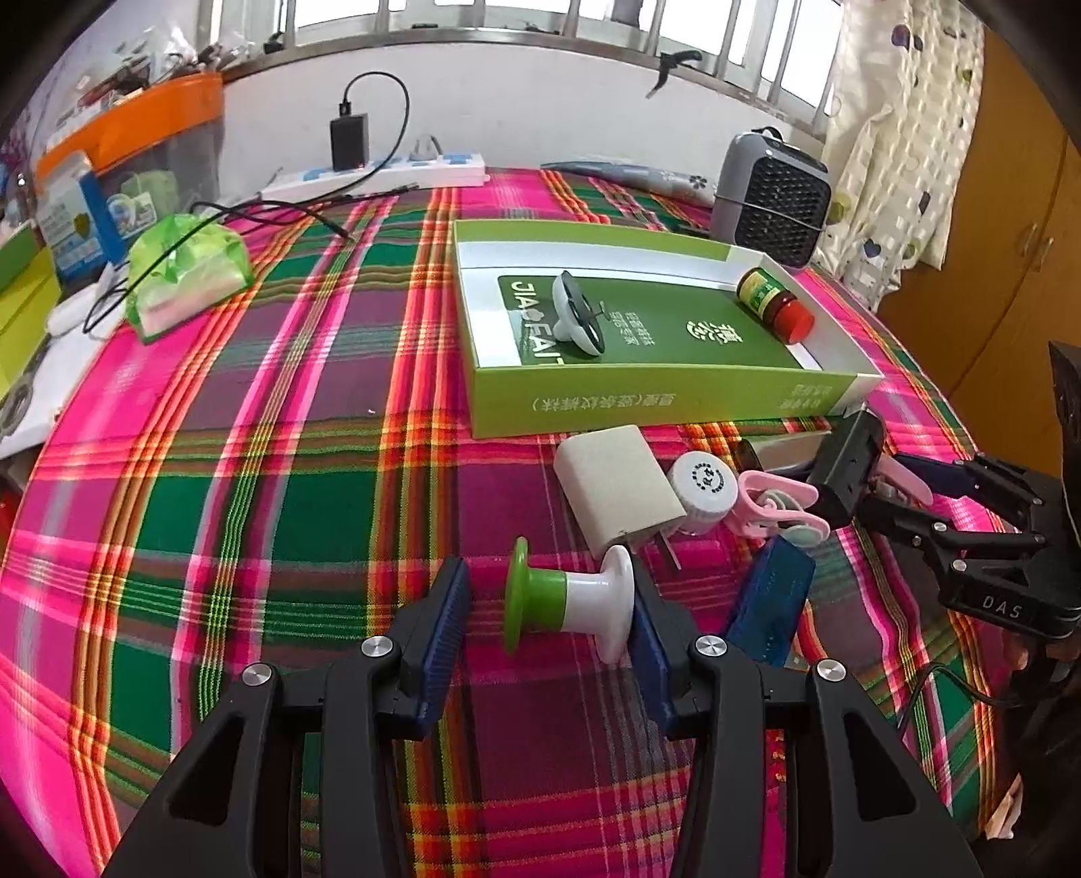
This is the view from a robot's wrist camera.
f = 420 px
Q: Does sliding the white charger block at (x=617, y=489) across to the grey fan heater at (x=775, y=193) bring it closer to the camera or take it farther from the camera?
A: farther
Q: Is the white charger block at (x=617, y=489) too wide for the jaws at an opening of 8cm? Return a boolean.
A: false
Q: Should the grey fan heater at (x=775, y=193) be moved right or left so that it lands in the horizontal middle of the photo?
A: left
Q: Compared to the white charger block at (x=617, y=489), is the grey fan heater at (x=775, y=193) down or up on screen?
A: up
